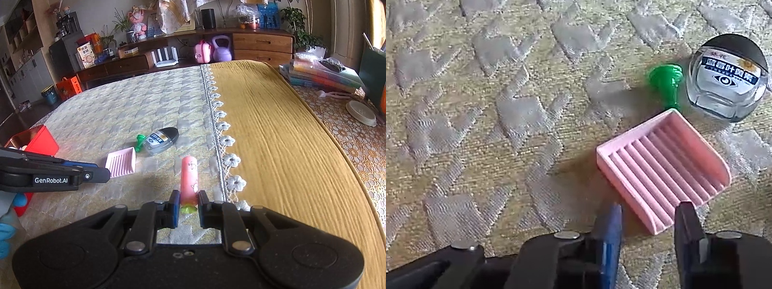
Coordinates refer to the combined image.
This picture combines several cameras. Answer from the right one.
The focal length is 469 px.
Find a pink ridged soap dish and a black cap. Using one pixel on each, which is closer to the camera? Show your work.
Pink ridged soap dish: pixel (662, 169), depth ≈ 19.2 cm
Black cap: pixel (735, 47), depth ≈ 23.3 cm
Comparison: 19.2 < 23.3
Closer to the camera: pink ridged soap dish
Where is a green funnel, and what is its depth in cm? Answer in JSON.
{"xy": [666, 81], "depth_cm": 21.7}
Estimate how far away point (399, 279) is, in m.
0.07
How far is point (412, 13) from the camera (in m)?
0.24
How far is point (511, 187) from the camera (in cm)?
18.3
